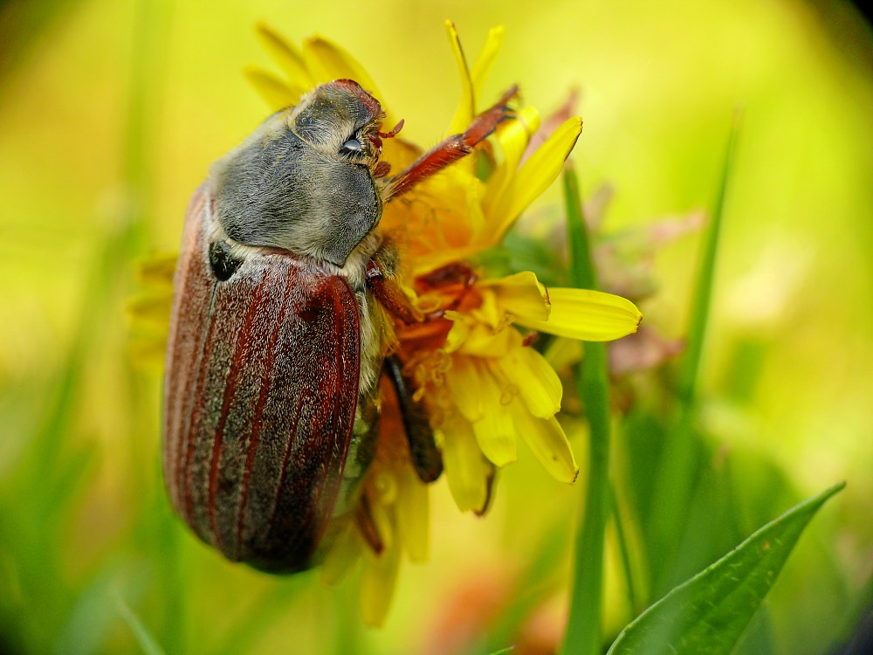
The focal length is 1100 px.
Say the depth of the cockchafer beetle. (in millimetres) -> 53 mm.
Say the depth of the flower head @ column 457, row 320. (in millimetres) -> 52 mm.
Is the flower head @ column 457, row 320's width under 60 mm? Answer yes or no. -> Yes.
Jaw opening for the cockchafer beetle? (in millimetres) -> 12 mm.
What distance separates the cockchafer beetle @ column 289, row 327 from the flower head @ column 457, row 320? (in millimetres) -> 8 mm.
